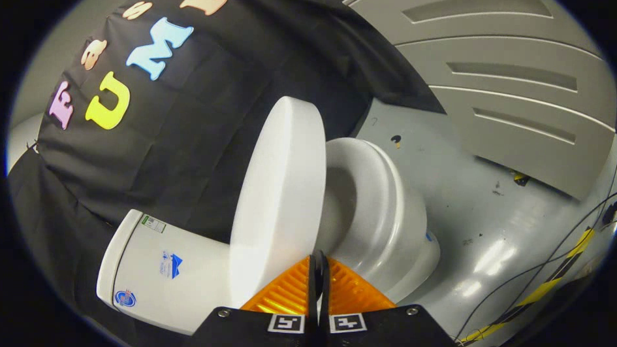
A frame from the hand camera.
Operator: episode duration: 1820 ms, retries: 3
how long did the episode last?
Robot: 1820 ms
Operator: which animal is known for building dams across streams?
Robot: Beavers build dams across streams using branches and mud.
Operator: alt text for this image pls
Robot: A gripper with orange fingers in front of a white toilet, with black cloth and colorful letters behind it.
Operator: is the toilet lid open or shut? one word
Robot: Open
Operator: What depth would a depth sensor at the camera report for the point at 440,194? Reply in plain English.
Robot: Roughly 54.5 centimetres.
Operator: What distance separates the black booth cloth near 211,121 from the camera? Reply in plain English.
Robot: Maybe 94.1 centimetres.
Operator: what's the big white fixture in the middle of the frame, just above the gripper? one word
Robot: Toilet
